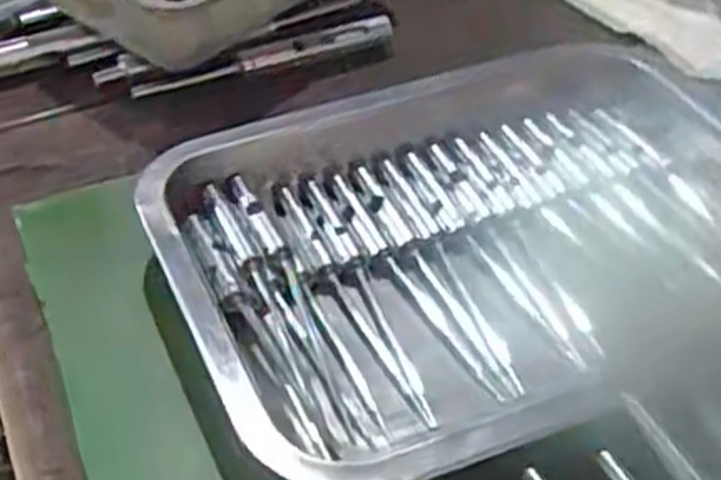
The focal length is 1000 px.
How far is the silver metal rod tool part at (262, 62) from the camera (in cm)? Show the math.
Endpoints: (130, 96), (394, 27)
Physical size ≈ 14.4 cm
Apparent size = √((394 - 130)² + (96 - 27)²) = 273 px
Depth = focal length · physical size / apparent size = 1000 · 14.4 / 273 = 52.7 cm
